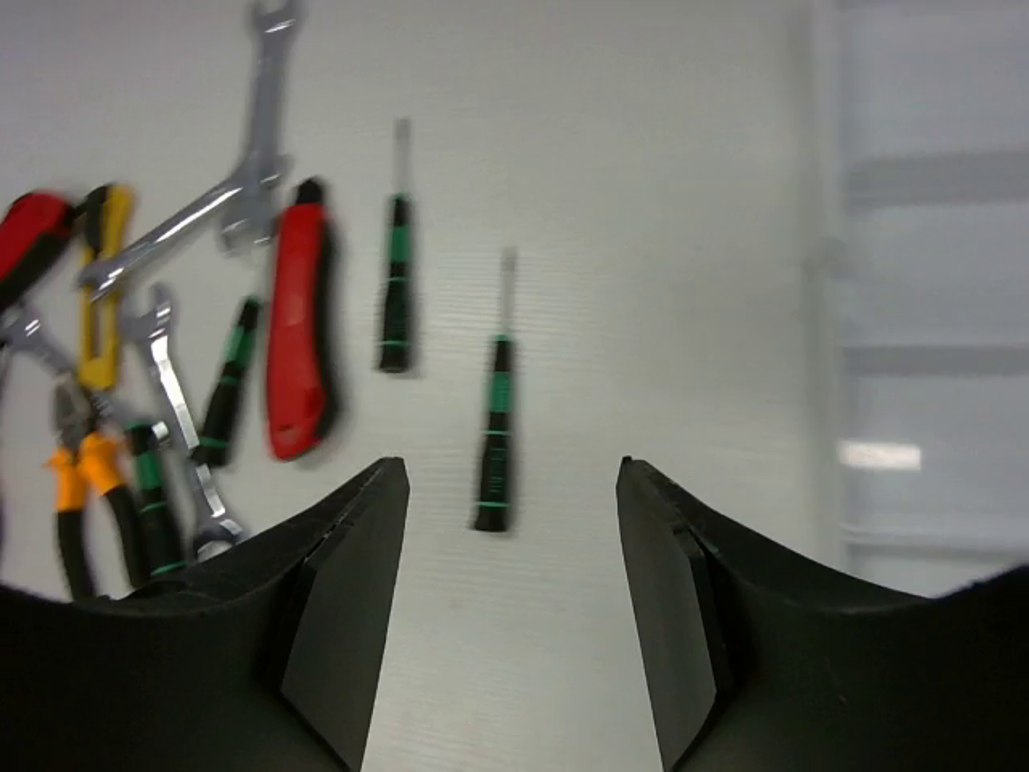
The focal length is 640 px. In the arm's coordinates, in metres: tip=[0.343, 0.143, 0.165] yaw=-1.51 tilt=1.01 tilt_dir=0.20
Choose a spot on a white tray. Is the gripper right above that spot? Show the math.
White tray: at (925, 266)
Going straight down, the gripper lands at: (588, 472)
Gap right in the image ≈ 0.154 m
Gap up in the image ≈ 0.091 m
Image right, in the arm's axes = (cos(yaw), sin(yaw)) = (cos(-1.51), sin(-1.51)) = (0.061, -0.998)
Image up, in the arm's axes = (-sin(yaw), cos(yaw)) = (0.998, 0.061)
Move = gap right × image right + gap up × image up = 0.154 × (0.061, -0.998) + 0.091 × (0.998, 0.061) = (0.100, -0.148) m
Target = tip + move = (0.343, 0.143) + (0.100, -0.148) = (0.443, -0.005) m
Distance to move = √(0.100² + (-0.148)²) = 0.179 m
Lined up (within 0.02 m)? 0.179 ≥ 0.02, so no
